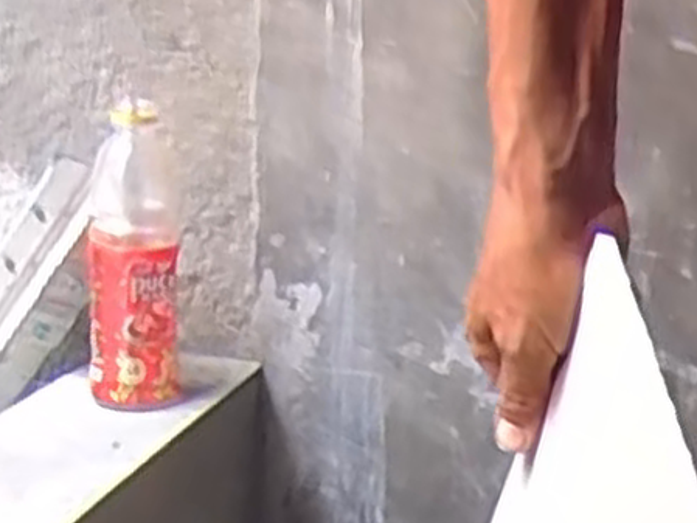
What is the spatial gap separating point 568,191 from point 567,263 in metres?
0.03

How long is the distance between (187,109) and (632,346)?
15.26 inches

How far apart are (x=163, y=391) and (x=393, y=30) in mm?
269

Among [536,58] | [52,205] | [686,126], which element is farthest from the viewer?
[52,205]

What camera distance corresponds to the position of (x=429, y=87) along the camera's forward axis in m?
0.75

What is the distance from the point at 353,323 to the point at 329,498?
0.432 feet

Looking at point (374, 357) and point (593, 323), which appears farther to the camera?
point (374, 357)

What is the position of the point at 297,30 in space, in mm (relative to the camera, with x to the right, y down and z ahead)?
(-33, -149, 757)

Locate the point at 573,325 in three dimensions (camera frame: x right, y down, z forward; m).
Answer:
(0.098, 0.028, 0.506)

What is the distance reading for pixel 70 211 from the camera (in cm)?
80.2

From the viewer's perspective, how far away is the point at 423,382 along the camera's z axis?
811mm

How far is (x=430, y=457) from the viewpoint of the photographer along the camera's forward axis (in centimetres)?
83.0

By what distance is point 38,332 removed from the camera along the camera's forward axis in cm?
75.8

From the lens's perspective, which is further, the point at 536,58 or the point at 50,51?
the point at 50,51

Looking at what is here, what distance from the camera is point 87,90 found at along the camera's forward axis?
0.80 metres

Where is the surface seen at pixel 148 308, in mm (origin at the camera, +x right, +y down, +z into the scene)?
(-122, 28, 710)

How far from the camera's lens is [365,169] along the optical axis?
770 mm

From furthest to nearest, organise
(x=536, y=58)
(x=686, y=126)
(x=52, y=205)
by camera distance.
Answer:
(x=52, y=205) > (x=686, y=126) > (x=536, y=58)

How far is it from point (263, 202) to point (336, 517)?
0.23m

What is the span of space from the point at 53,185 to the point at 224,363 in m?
0.17

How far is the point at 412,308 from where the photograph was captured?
78.2cm

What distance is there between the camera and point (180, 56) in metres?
0.77

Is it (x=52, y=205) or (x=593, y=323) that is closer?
(x=593, y=323)
